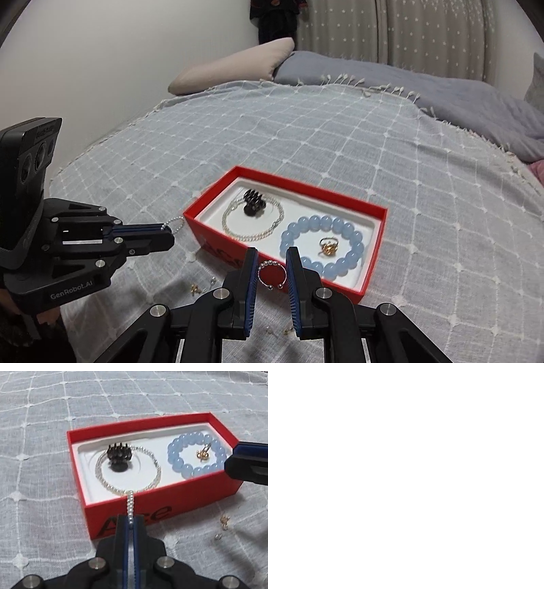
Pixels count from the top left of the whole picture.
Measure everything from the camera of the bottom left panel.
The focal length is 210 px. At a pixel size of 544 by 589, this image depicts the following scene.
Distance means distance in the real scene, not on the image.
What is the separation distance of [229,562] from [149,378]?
1.300 ft

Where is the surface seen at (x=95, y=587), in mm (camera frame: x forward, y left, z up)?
(71, 14, -41)

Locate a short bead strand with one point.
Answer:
[130,505]

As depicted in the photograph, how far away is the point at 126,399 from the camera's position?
353 mm

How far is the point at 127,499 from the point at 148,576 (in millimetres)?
82

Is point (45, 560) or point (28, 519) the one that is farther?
point (28, 519)

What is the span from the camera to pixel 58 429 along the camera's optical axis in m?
0.280

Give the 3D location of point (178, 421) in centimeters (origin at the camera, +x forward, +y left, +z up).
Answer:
(23.7, -5.2, 6.9)

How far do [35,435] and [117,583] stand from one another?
257 millimetres

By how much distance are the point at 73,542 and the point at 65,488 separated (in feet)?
0.211

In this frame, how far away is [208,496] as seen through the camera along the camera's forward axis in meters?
0.207

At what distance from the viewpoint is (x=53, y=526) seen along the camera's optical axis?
188 mm

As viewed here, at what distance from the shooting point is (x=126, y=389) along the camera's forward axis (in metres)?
0.378

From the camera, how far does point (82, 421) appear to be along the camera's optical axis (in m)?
0.295

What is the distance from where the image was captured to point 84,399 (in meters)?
0.338

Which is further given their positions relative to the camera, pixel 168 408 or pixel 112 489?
pixel 168 408

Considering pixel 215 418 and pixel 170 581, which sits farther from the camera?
pixel 215 418

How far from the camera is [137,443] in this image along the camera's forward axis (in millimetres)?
221
